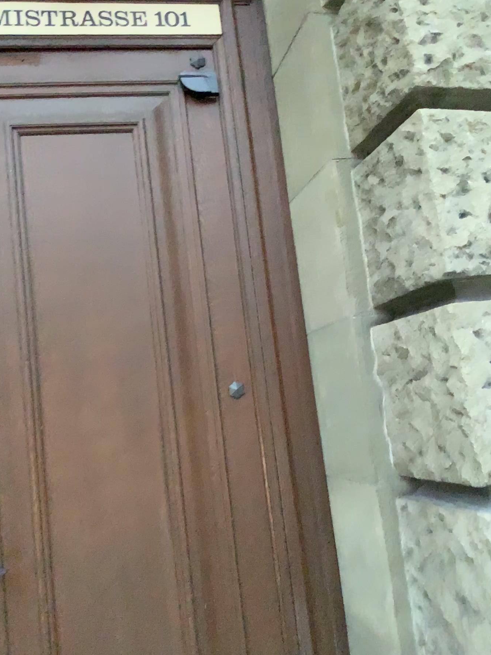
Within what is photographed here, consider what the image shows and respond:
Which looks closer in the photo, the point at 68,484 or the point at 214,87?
the point at 68,484

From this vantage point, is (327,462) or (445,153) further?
(327,462)

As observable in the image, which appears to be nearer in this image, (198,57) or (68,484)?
(68,484)

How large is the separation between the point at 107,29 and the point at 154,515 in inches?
70.4

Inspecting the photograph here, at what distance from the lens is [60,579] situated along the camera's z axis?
1.91m

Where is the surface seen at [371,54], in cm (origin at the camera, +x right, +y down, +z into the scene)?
(36, -78, 169)

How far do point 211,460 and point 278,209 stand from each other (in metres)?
0.96

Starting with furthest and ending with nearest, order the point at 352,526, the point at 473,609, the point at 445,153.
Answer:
the point at 352,526, the point at 445,153, the point at 473,609

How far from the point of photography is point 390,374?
1696 millimetres

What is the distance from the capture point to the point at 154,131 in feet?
7.23

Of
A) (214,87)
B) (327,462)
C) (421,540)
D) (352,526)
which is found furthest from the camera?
(214,87)

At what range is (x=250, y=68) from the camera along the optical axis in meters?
2.28

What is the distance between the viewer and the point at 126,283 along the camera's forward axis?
6.88 feet

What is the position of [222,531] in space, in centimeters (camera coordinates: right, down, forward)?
(-8, 71, 203)

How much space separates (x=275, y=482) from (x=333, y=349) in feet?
1.70

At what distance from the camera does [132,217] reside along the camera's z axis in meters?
2.14

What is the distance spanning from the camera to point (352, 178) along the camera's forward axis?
183 cm

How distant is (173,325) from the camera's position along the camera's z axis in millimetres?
2091

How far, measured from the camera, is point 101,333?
2055 millimetres

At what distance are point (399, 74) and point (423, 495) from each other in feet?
3.82

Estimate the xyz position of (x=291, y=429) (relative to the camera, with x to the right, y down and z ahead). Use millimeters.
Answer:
(164, 364, 2087)

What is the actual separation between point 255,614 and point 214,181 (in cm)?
155

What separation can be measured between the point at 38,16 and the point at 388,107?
4.54ft
